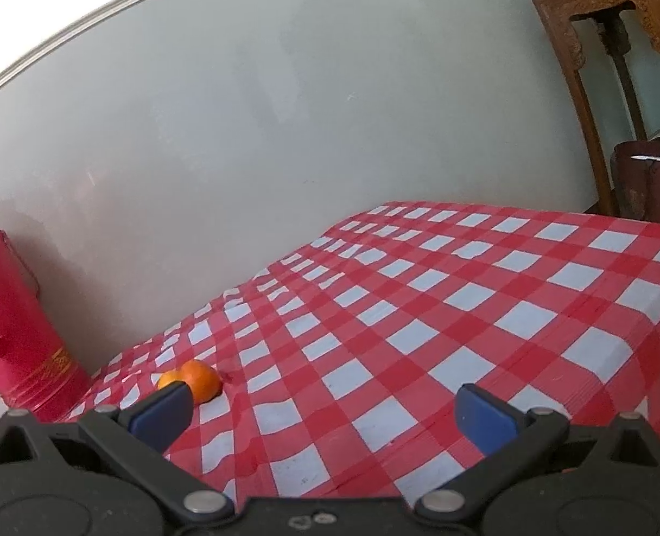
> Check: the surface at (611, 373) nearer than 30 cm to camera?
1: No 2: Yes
2
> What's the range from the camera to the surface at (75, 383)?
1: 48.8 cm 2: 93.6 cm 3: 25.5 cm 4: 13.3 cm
1
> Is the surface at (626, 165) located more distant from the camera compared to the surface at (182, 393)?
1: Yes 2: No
1
